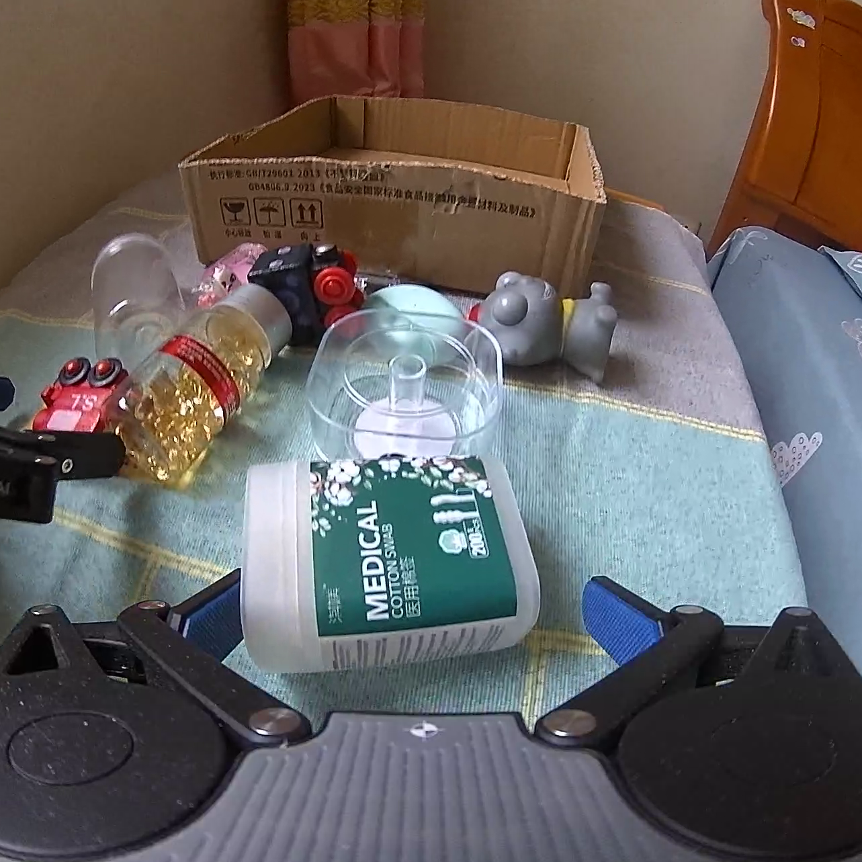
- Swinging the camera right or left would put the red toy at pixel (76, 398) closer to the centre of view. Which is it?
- left
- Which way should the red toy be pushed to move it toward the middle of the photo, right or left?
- right
